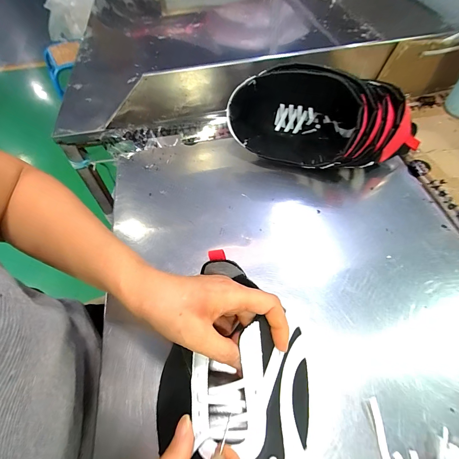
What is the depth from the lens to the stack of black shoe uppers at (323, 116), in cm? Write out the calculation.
Edge pixels: (226, 123), (414, 123)
Physical size across the line of sight: about 29.4 cm
Apparent size = 414 - 226 = 188 px
Focal length: about 280 px
Depth = focal length * physical size / apparent size = 280 * 29.4 / 188 = 43.8 cm
